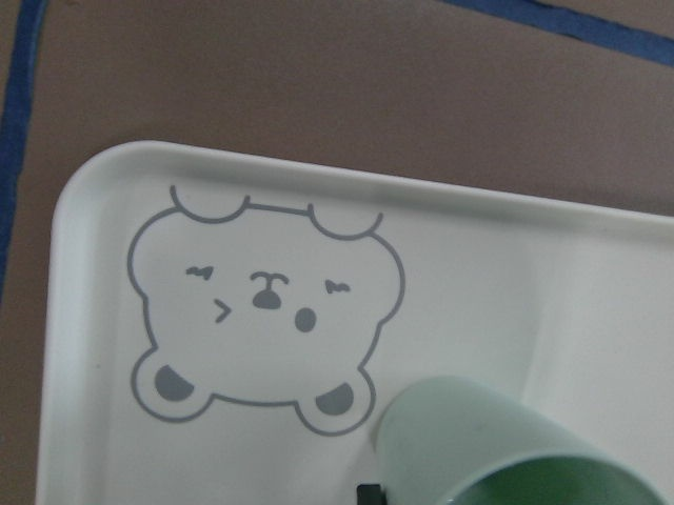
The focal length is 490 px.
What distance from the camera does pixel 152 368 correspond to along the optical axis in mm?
183

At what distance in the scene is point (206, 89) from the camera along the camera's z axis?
0.572 feet

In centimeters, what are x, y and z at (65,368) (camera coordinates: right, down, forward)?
(-9.8, 4.2, 17.5)

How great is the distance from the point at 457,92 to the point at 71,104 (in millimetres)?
139

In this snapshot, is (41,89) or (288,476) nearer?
(41,89)

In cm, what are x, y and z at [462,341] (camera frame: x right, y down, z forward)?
(5.0, 3.6, 19.4)

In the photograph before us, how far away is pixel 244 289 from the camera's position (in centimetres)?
18.3

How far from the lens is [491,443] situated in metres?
0.164

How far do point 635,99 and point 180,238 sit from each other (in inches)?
7.17

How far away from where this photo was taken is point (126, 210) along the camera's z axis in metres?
0.173

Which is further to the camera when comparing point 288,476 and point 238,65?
point 288,476

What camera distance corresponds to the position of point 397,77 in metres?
0.180

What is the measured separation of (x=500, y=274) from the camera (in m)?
0.192

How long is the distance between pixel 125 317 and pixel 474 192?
137mm

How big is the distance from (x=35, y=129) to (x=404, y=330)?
154 mm

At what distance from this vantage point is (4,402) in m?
0.181

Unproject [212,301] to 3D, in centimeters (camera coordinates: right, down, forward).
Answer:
(-4.7, 1.9, 18.2)

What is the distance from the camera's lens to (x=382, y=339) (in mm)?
191

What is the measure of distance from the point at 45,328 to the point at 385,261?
12.9cm

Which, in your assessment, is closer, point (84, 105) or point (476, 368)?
point (84, 105)

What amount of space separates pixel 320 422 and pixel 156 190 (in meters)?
0.108
